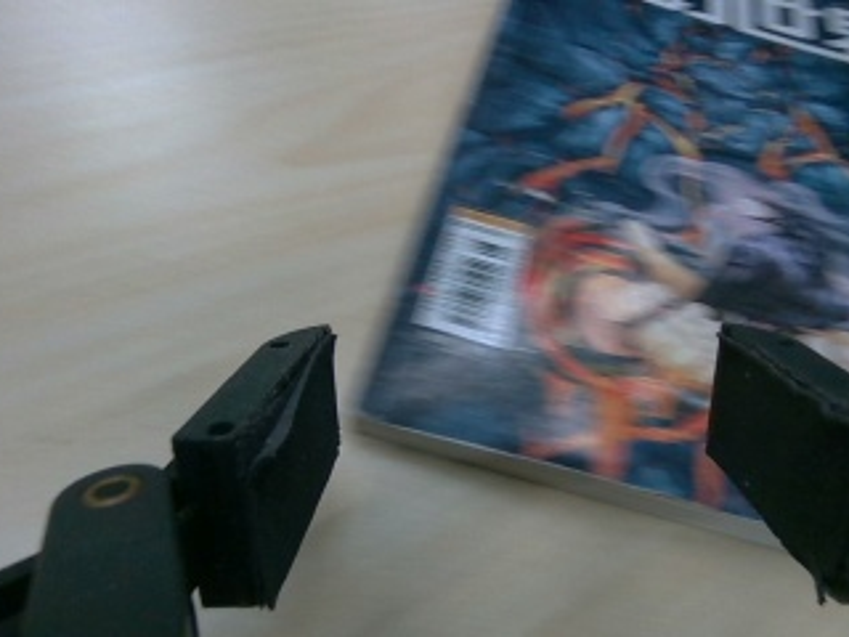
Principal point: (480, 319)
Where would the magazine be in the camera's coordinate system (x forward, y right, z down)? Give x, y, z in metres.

(0.190, 0.077, -0.049)

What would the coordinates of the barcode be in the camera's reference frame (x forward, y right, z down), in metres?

(0.146, -0.004, -0.003)

